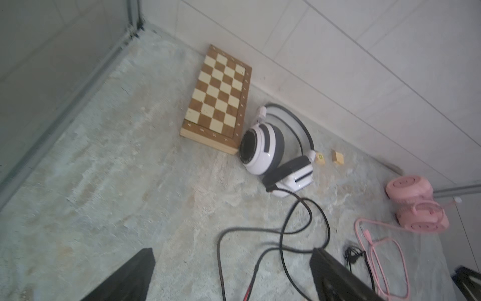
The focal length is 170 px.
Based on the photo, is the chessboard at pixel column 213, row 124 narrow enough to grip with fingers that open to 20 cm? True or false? true
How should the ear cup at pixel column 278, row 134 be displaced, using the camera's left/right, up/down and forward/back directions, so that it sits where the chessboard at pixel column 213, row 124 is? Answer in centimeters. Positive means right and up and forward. [-12.5, 2.2, 3.0]
